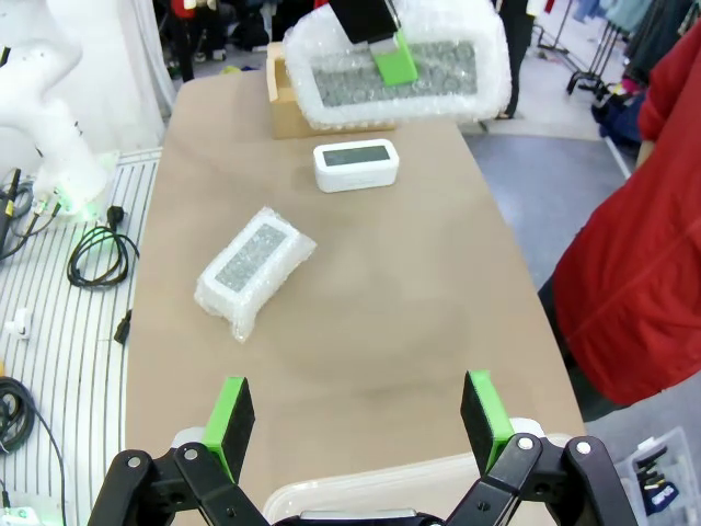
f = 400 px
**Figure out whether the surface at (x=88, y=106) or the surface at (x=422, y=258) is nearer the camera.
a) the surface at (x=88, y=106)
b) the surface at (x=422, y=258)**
b

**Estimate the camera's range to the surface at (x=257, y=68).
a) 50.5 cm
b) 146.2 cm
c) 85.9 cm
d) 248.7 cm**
d

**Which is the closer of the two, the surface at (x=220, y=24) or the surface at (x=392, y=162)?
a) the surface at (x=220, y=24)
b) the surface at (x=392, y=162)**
b

